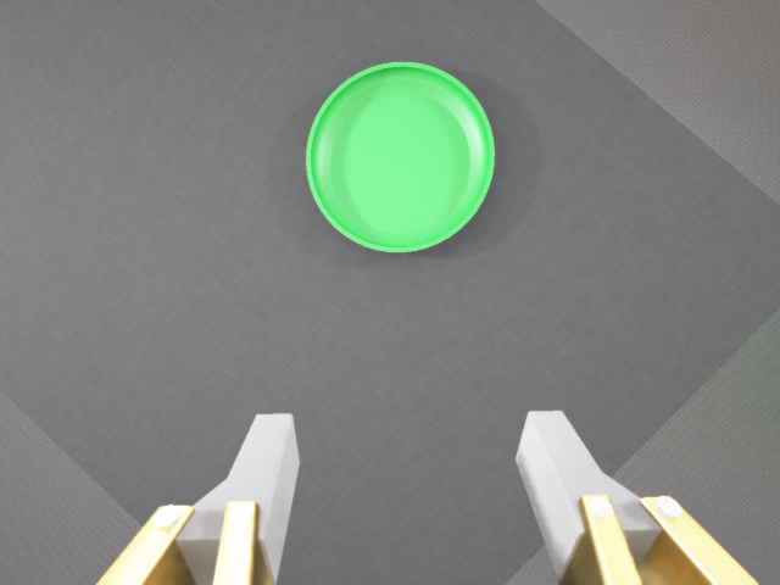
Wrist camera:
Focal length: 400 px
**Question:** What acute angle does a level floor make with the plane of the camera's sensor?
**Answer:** 5 deg

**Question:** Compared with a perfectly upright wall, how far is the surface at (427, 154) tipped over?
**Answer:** 90 deg

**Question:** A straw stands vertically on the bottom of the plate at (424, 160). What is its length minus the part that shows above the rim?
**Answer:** 1.9 centimeters

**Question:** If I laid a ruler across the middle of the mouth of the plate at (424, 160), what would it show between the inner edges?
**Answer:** 17.3 centimeters

